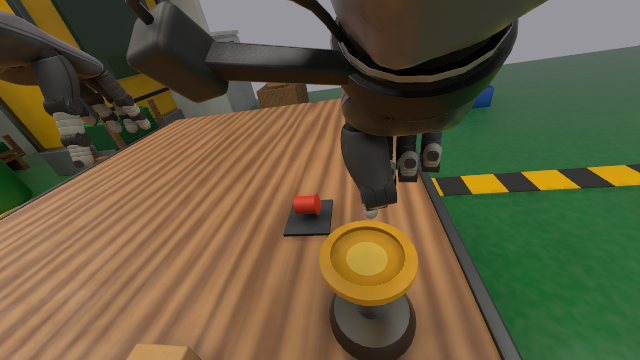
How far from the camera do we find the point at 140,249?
49.0cm

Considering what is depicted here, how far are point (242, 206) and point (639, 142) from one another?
2892 mm

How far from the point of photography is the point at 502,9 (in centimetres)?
5.7

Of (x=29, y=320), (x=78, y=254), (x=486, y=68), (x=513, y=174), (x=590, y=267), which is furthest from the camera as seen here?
(x=513, y=174)

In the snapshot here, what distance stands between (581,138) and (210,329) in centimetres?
287.7

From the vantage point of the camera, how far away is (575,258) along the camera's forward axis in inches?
44.39

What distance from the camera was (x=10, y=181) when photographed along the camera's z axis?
2.494m

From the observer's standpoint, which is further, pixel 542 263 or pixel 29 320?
pixel 542 263

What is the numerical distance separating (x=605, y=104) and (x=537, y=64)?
2.131m

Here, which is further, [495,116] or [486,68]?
[495,116]

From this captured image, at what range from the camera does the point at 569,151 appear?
6.020 ft

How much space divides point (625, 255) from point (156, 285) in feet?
6.049

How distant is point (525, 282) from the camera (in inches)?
42.20

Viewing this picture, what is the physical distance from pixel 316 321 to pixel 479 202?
5.243 ft

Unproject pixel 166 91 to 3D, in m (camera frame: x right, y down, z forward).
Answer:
(-2.356, -1.358, 3.642)

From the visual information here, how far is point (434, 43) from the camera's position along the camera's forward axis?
60 millimetres

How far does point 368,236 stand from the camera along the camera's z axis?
0.273m

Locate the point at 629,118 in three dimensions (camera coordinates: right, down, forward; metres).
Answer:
(2.738, -0.544, 2.099)

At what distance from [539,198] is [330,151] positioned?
1.546 metres

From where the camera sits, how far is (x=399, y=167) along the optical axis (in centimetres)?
19.4

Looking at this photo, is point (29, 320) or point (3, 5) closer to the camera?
point (29, 320)

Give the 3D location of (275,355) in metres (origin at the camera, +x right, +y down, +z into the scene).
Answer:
(-0.054, 0.214, 0.289)

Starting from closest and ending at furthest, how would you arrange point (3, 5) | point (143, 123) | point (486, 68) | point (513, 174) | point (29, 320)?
point (486, 68) → point (143, 123) → point (29, 320) → point (513, 174) → point (3, 5)
